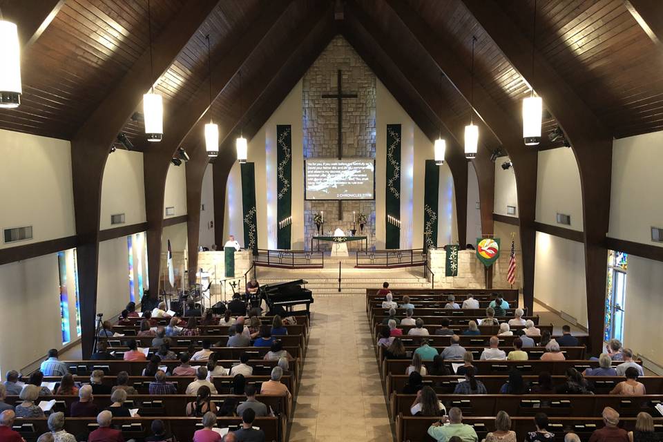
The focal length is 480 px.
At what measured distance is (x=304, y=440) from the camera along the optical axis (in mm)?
6324

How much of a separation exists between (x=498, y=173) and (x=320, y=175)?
723cm

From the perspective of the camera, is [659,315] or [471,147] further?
[471,147]

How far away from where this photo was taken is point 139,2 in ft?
25.5

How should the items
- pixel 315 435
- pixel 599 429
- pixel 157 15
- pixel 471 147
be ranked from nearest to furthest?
1. pixel 599 429
2. pixel 315 435
3. pixel 157 15
4. pixel 471 147

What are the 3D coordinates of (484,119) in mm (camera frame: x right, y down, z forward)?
(3782, -2502, 11984)

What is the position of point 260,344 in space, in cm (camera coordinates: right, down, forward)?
(-114, 200, 780)

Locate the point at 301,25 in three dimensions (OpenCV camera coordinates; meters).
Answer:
(-0.91, -5.96, 14.76)

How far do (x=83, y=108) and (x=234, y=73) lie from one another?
3.68 metres

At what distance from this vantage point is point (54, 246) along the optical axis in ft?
30.0

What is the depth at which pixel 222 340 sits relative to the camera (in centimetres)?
849

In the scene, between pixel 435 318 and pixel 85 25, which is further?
pixel 435 318

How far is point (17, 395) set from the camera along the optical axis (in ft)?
19.2

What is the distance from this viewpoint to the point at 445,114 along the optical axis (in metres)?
15.1

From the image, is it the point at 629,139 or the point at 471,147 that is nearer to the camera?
the point at 629,139

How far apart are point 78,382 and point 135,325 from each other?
2.96m

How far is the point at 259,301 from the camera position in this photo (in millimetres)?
11672

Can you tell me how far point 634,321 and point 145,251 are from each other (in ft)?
43.6

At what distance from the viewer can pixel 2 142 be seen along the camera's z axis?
788 centimetres

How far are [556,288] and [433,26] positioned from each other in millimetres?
8113

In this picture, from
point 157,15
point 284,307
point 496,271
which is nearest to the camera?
point 157,15

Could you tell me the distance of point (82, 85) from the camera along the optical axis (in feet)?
27.4

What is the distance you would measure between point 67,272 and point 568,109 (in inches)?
446
